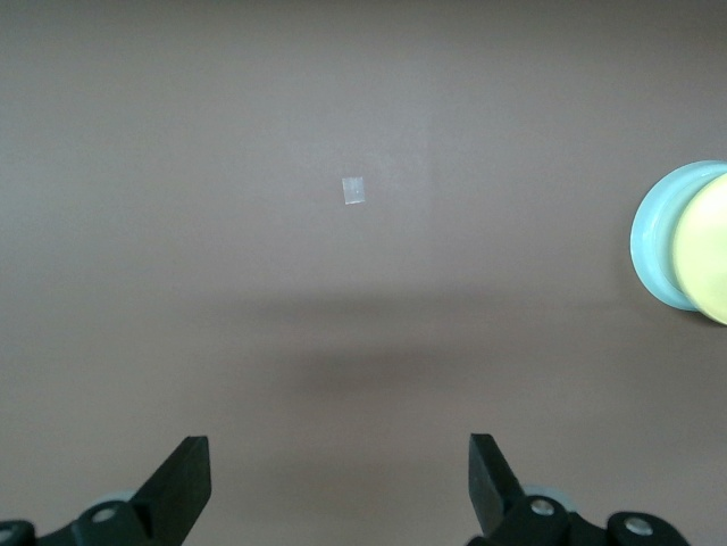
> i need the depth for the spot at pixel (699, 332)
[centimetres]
about 53.9 cm
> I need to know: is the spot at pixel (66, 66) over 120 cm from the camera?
no
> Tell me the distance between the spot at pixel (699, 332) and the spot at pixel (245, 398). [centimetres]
about 57.1 cm
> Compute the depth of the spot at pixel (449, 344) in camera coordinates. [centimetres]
about 54.5 cm
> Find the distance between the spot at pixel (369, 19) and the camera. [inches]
about 19.6 in
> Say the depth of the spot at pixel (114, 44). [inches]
about 19.9 in
